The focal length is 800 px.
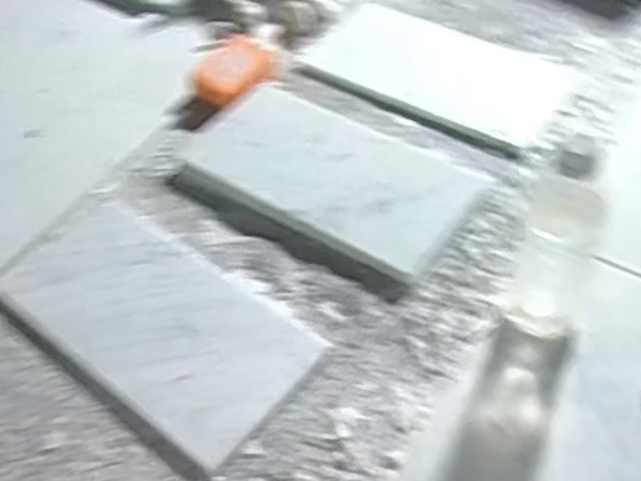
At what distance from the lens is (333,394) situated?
2.218ft

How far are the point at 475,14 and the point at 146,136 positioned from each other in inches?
18.43

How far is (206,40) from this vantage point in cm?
103.8

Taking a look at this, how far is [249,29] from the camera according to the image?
103.2cm

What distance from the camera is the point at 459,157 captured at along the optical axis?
0.85 m

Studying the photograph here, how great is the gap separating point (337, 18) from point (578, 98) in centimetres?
32.7

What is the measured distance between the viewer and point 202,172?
0.87 m

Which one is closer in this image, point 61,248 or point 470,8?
point 61,248

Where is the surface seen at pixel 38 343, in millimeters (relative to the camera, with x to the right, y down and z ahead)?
(-260, 95, 736)

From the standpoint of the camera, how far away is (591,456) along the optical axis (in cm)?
61.2

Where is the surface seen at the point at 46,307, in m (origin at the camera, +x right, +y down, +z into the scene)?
(-0.260, 0.063, 0.759)

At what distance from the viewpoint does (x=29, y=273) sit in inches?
31.07

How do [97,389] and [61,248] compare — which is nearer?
[97,389]

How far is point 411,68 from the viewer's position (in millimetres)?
998

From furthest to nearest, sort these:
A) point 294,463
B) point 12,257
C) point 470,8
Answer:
point 470,8, point 12,257, point 294,463

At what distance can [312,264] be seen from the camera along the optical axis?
78.2 centimetres

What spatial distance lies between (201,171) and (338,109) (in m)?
0.17

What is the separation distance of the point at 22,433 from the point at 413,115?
1.778 feet

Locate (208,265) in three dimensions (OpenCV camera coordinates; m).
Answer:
(-0.110, 0.025, 0.788)

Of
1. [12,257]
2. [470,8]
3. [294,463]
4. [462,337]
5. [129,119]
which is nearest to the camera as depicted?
[294,463]

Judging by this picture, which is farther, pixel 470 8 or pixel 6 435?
pixel 470 8

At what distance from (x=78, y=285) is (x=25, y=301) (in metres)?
0.05

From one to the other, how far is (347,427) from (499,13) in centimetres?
65.2
